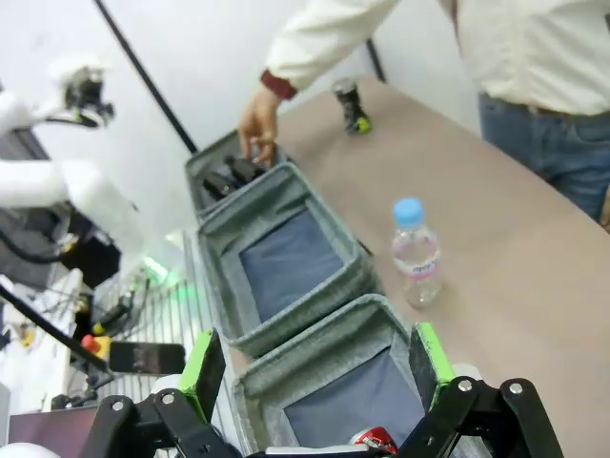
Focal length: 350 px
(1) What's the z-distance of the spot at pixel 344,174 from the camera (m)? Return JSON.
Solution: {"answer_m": 0.719}
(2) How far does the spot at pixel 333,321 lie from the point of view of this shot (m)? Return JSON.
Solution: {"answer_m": 0.400}
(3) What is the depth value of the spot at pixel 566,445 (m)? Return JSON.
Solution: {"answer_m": 0.249}
